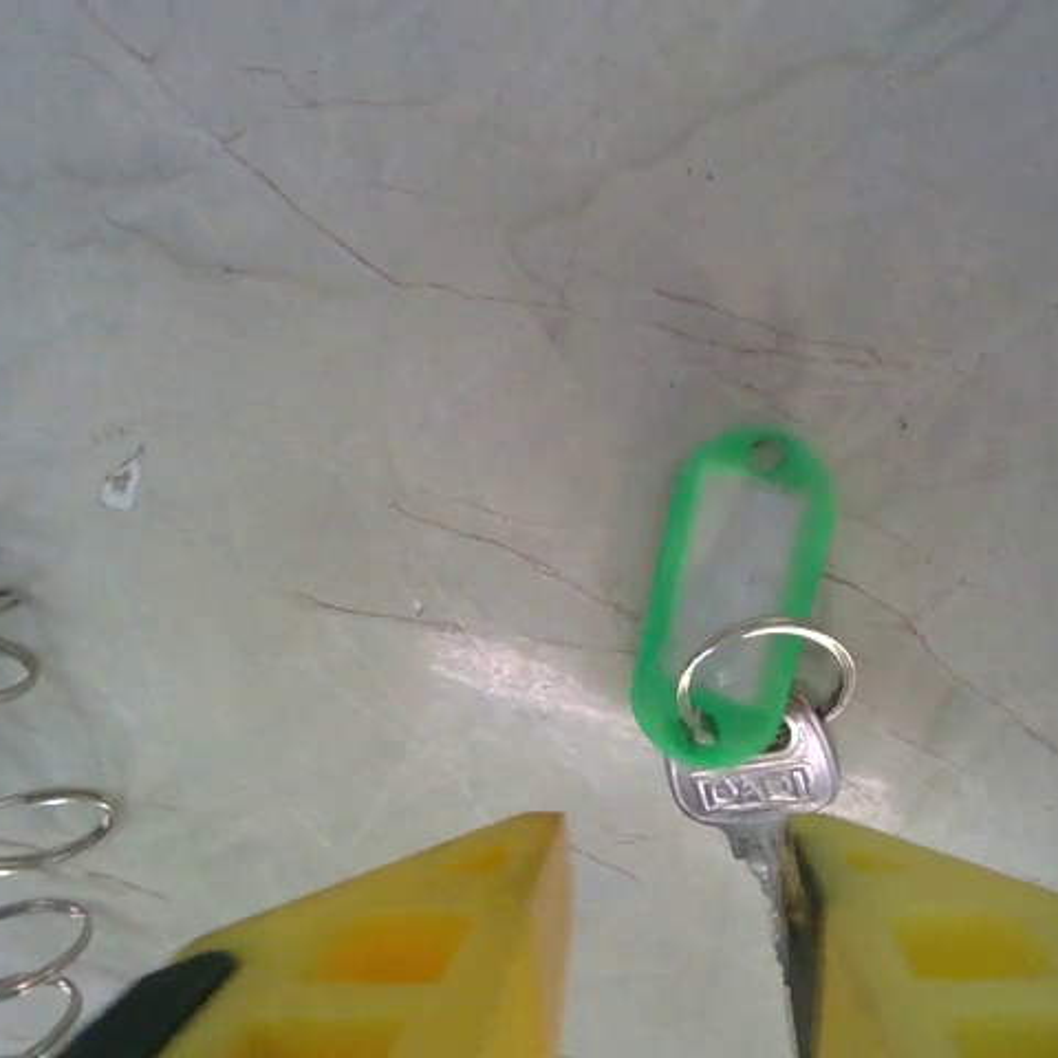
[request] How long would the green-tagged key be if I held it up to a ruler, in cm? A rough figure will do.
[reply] 5 centimeters
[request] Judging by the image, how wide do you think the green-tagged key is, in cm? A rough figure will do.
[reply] 2 centimeters
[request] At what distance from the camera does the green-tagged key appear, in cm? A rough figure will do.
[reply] 12 centimeters
